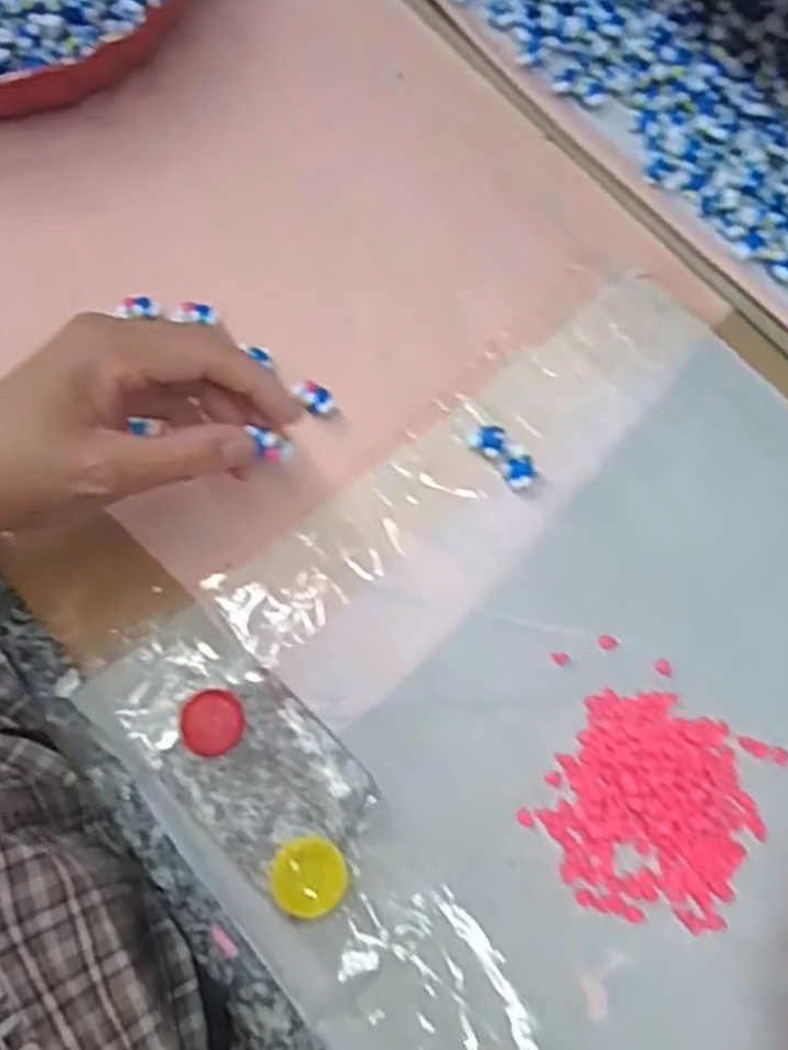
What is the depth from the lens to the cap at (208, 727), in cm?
35.4
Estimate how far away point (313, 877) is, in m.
0.334
